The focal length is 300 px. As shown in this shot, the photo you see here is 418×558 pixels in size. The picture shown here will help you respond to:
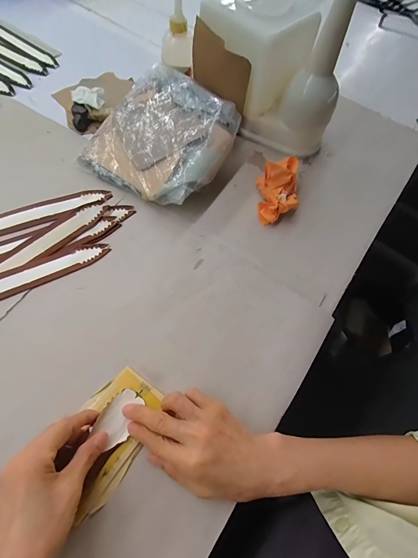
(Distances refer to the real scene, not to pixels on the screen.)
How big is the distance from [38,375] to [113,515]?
0.171 meters

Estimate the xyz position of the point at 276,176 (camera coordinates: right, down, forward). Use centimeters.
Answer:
(10.2, -15.3, 45.3)

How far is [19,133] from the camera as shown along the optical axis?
535 millimetres

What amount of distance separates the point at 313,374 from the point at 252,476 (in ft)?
2.052

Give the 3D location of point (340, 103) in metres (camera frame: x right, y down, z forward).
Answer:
(0.270, -0.360, 0.618)

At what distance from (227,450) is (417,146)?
25.21 inches

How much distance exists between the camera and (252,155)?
1.767 ft

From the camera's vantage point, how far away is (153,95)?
1.693 feet

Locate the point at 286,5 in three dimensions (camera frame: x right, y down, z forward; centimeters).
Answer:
(11.7, -41.3, 45.6)

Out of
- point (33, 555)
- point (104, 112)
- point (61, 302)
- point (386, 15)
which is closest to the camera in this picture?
point (33, 555)

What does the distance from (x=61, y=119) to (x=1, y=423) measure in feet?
1.660

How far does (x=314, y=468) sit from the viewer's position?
295 mm

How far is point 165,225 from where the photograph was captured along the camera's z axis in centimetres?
45.9

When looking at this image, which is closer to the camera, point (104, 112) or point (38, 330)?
point (38, 330)

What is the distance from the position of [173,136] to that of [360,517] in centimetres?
52.7

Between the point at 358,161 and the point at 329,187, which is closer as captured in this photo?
the point at 329,187

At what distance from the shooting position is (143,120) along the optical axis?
496 mm

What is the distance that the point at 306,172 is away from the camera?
535mm

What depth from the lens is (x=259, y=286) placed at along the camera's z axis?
423mm

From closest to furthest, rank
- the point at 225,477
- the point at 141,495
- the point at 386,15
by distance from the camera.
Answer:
the point at 225,477 < the point at 141,495 < the point at 386,15

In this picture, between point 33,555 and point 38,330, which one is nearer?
point 33,555

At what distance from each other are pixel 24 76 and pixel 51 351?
1.849 feet

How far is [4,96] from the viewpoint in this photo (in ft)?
1.879
